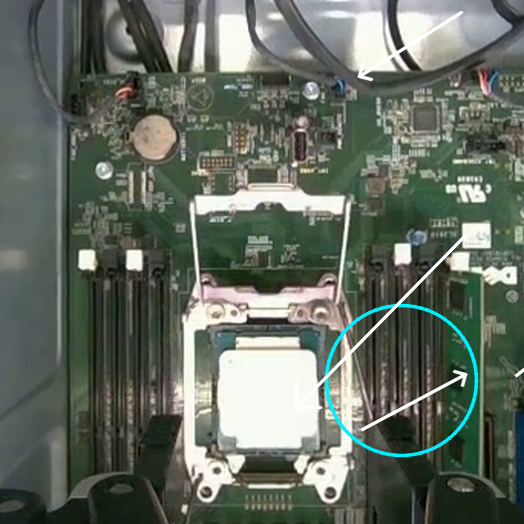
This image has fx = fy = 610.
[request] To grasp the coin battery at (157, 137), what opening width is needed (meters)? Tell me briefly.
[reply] Something like 0.022 meters.
